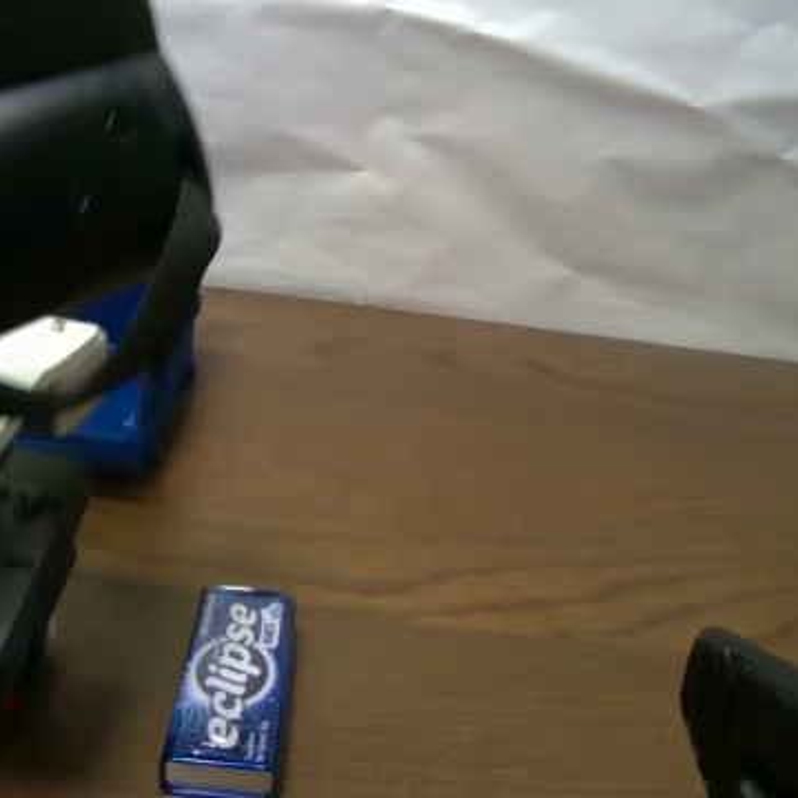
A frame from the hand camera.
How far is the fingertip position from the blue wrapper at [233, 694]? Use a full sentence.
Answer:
The straight-line distance between the gripper tips and the blue wrapper at [233, 694] is 171 millimetres.
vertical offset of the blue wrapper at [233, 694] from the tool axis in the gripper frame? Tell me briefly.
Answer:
It's 133 millimetres down in the gripper's frame.
